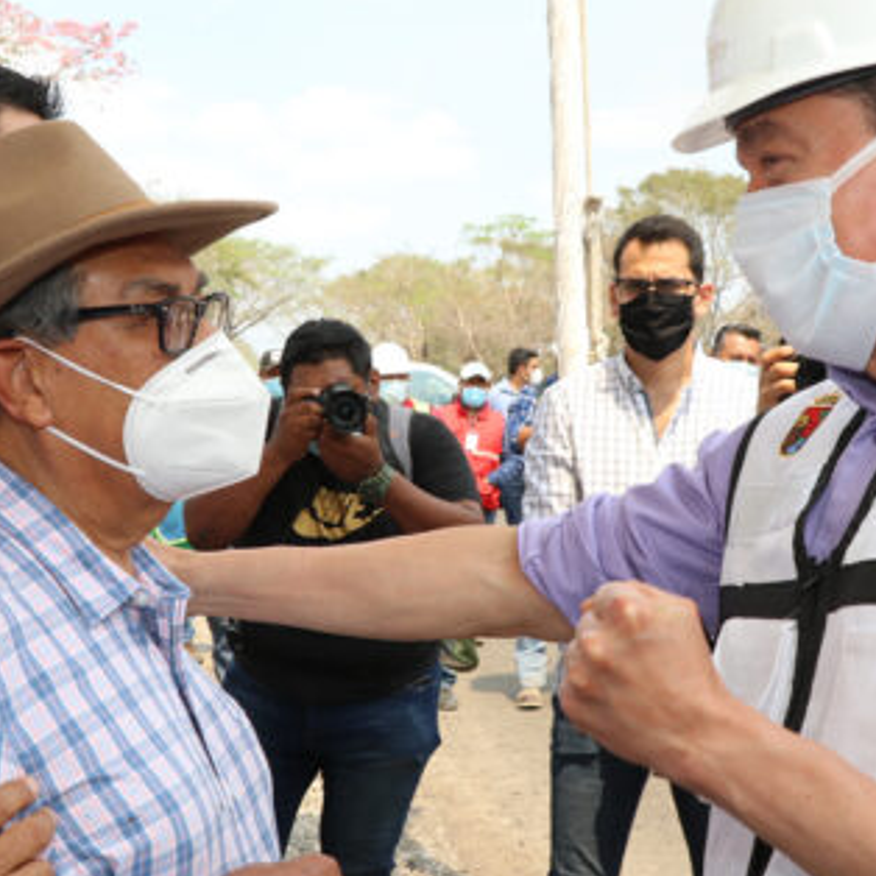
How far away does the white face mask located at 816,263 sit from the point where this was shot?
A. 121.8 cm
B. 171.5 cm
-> A.
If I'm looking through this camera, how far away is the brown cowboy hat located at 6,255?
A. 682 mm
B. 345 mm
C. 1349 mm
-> C.
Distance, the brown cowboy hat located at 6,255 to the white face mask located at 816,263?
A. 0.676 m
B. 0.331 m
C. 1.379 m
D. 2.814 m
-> A.
